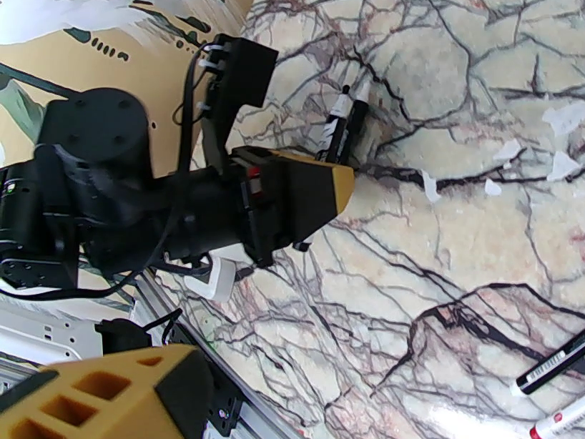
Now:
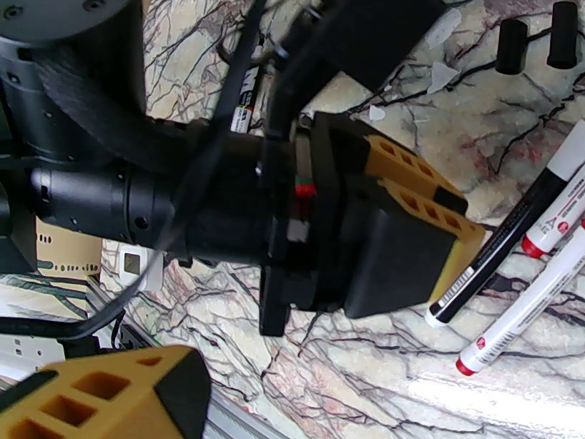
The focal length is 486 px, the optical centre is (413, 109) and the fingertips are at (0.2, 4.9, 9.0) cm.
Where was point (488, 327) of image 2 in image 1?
[567, 405]
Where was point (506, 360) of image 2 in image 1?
[574, 433]
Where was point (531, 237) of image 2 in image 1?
out of view
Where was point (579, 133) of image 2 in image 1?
out of view
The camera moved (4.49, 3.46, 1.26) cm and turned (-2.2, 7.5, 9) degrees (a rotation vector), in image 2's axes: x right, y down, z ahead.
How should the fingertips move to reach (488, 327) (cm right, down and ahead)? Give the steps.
Same point in image 1: (567, 405)
Lens distortion: too large to triangulate
Estimated depth ≈ 23.8 cm
Right of the camera ≈ 4.1 cm
Down from the camera ≈ 11.7 cm
From the fingertips = (right, down, depth) − fingertips = (4.1, 11.7, 23.8) − (0.2, 4.9, 9.0) = (3.9, 6.8, 14.8) cm
Is that point where the fingertips would close? no
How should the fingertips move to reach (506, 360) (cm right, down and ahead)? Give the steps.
Same point in image 1: (574, 433)
Lens distortion: too large to triangulate
Estimated depth ≈ 23.8 cm
Right of the camera ≈ 5.2 cm
Down from the camera ≈ 14.0 cm
From the fingertips = (right, down, depth) − fingertips = (5.2, 14.0, 23.8) − (0.2, 4.9, 9.0) = (5.0, 9.1, 14.8) cm
Is that point where the fingertips would close? no
